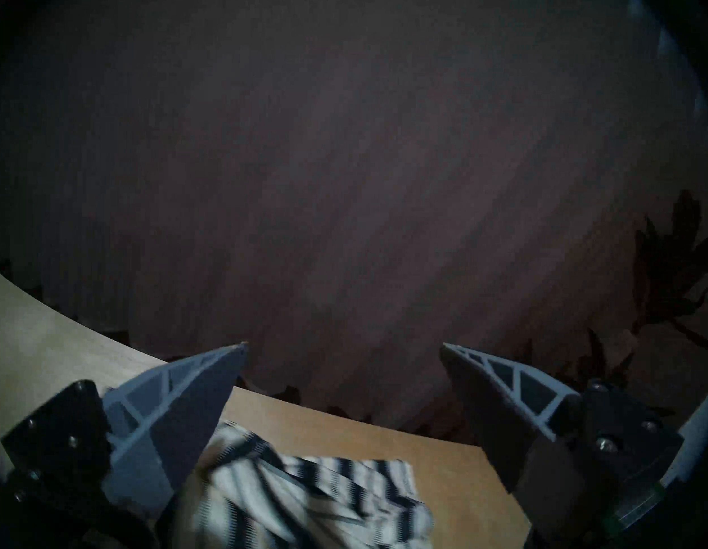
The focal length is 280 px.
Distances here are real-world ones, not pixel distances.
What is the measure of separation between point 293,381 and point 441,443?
77.1 centimetres

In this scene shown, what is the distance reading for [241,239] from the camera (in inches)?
28.92

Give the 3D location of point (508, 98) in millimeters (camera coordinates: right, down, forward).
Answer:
(370, -419, 586)

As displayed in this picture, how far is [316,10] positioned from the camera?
47.7 cm

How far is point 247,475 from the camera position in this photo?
188mm

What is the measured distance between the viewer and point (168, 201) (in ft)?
2.184

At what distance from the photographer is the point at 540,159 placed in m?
0.664

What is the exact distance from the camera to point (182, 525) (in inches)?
6.03

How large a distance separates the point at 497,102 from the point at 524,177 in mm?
212

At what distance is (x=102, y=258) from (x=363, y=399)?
1.073 m

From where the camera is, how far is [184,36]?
0.474 m

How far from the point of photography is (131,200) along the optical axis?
65.4cm

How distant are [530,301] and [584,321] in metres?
0.333

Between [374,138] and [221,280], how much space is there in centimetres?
58.3

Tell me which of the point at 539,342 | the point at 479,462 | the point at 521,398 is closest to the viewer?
the point at 521,398

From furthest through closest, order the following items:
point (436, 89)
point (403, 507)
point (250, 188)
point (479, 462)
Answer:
point (250, 188), point (436, 89), point (479, 462), point (403, 507)

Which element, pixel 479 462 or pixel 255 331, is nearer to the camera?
pixel 479 462

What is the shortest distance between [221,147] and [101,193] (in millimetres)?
390

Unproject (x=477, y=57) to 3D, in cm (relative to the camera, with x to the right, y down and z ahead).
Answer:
(27.9, -48.9, 53.8)

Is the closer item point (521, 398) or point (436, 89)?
point (521, 398)

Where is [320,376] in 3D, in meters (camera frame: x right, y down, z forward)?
(-0.127, 0.387, 1.028)

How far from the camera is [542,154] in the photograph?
25.91 inches

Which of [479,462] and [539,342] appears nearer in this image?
[479,462]
